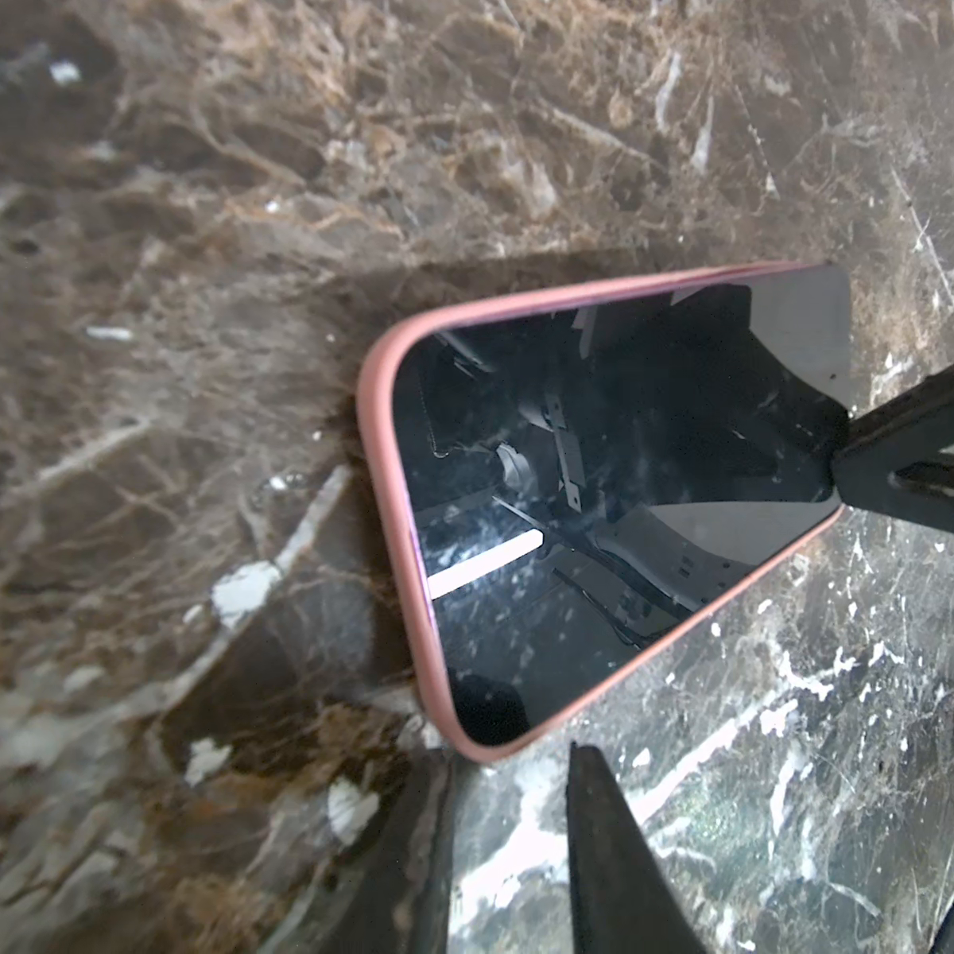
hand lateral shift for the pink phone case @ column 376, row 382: left by 2.0 cm
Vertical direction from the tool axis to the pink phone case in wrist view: up
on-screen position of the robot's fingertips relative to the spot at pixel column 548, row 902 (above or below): above
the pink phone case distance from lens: 8.4 cm
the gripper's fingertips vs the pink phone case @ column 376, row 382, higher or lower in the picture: lower
